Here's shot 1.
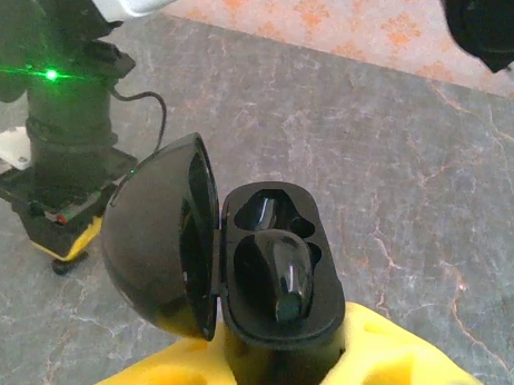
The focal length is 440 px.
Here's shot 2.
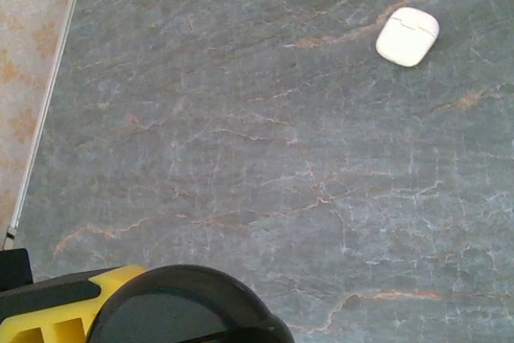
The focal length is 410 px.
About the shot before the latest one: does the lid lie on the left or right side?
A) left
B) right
A
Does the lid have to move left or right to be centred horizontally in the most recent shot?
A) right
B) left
A
